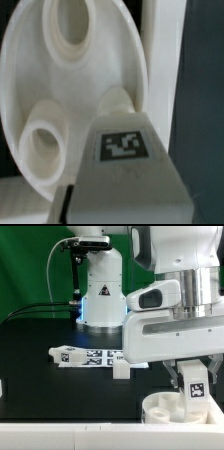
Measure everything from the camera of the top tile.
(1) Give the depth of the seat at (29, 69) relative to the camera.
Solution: 12.2 centimetres.
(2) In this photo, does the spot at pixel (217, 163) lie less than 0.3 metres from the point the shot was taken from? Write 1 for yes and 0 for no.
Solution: 1
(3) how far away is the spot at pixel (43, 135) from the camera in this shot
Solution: 13.4 centimetres.
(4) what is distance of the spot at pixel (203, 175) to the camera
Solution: 18.2 centimetres.
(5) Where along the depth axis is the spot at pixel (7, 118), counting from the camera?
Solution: 11.3 centimetres.
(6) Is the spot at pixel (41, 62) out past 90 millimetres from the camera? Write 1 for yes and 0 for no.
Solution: 1
